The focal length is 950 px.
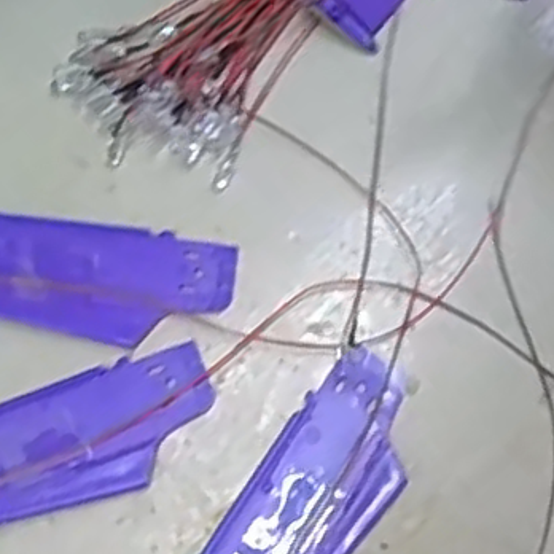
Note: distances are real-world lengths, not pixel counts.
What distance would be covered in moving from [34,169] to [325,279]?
0.335 ft

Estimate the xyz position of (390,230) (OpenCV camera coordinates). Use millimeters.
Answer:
(37, -15, 307)

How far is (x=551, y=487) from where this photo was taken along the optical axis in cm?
28.5

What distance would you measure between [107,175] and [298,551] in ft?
0.44

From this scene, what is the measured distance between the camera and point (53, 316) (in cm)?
29.5

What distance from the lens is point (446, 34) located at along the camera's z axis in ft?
1.07

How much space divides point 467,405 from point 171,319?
0.314 ft

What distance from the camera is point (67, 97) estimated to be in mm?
320

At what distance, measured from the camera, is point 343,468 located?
282mm

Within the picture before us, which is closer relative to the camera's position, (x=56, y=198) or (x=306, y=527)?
(x=306, y=527)

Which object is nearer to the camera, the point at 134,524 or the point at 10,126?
the point at 134,524

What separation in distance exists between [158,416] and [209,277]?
0.05m

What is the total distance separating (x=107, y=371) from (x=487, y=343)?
4.67 inches

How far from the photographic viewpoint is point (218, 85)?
0.31 m

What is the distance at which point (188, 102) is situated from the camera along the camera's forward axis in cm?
31.3

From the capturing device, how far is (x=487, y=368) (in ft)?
0.97

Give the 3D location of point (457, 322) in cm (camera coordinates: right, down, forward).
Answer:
(5.7, 1.4, 30.0)

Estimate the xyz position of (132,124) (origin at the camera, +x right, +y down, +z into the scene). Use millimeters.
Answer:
(-47, -49, 313)

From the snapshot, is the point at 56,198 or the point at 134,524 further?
the point at 56,198

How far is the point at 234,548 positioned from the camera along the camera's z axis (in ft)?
0.90
